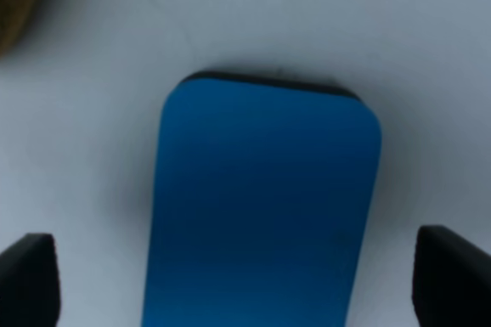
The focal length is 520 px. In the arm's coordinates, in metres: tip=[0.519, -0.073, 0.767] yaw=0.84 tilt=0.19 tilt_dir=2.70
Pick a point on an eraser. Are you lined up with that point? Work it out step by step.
Eraser: at (262, 200)
Where the gripper would land: (232, 218)
Offset right in the picture ≈ 0.008 m
Offset up in the picture ≈ 0.006 m
Picture right, in the arm's axes = (cos(yaw), sin(yaw)) = (cos(0.84), sin(0.84)) = (0.667, 0.745)
Picture up, in the arm's axes = (-sin(yaw), cos(yaw)) = (-0.745, 0.667)
Move = offset right × picture right + offset up × picture up = 0.008 × (0.667, 0.745) + 0.006 × (-0.745, 0.667) = (0.001, 0.010) m
Target = tip + move = (0.519, -0.073) + (0.001, 0.010) = (0.520, -0.063) m
Length of the move = √(0.001² + 0.010²) = 0.010 m
Lined up (within 0.02 m)? 0.010 < 0.02, so yes
